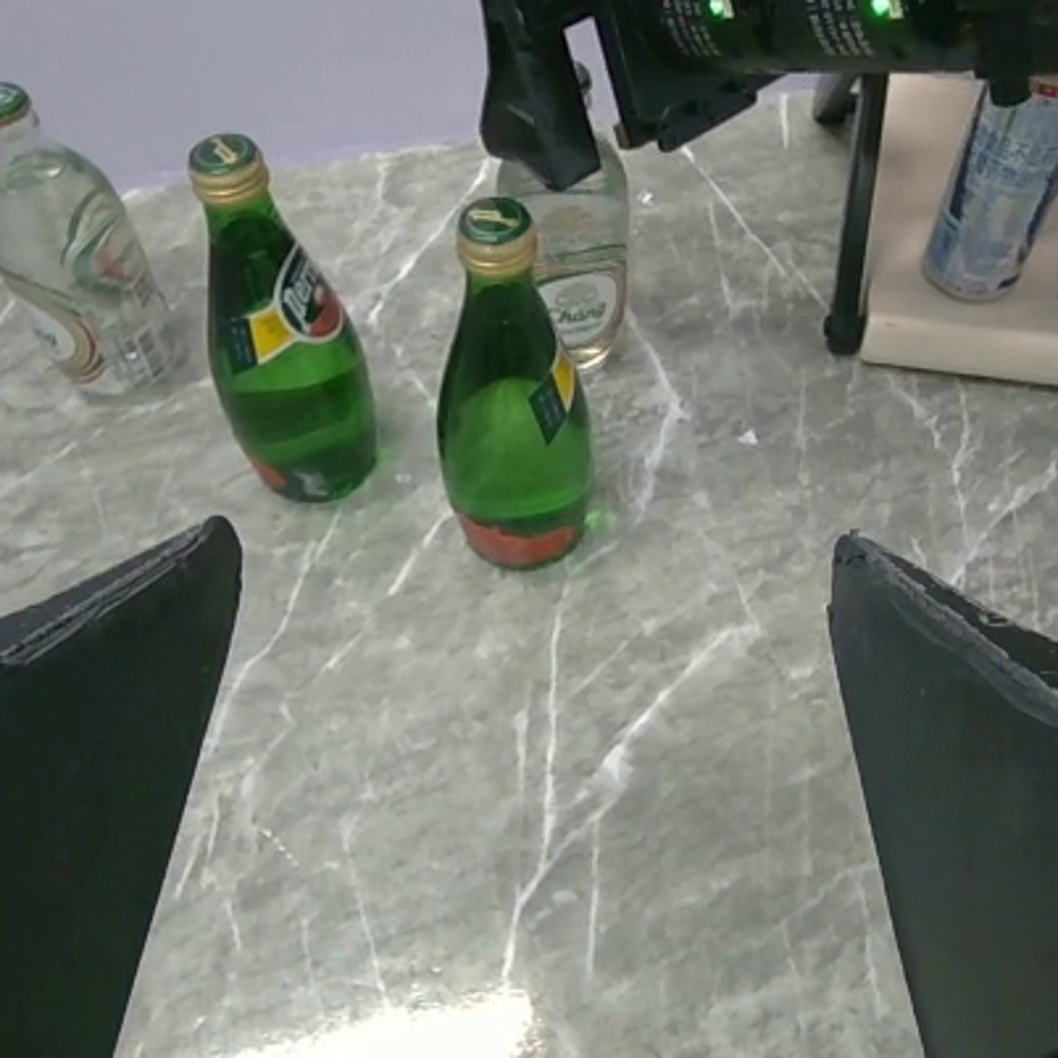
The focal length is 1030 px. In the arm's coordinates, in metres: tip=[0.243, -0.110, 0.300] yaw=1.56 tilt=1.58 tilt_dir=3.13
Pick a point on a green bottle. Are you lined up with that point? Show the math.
Green bottle: at (514, 446)
Where the gripper would land if it went straight down: (550, 997)
Error right in the image ≈ -0.017 m
Error up in the image ≈ 0.179 m
Image right, in the arm's axes = (cos(yaw), sin(yaw)) = (cos(1.56), sin(1.56)) = (0.011, 1.000)
Image up, in the arm's axes = (-sin(yaw), cos(yaw)) = (-1.000, 0.011)
Move = error right · image right + error up · image up = -0.017 · (0.011, 1.000) + 0.179 · (-1.000, 0.011) = (-0.179, -0.015) m
New position = tip + move = (0.243, -0.110) + (-0.179, -0.015) = (0.064, -0.125) m
Distance to move = √((-0.179)² + (-0.015)²) = 0.180 m
Lined up (within 0.02 m)? 0.180 ≥ 0.02, so no
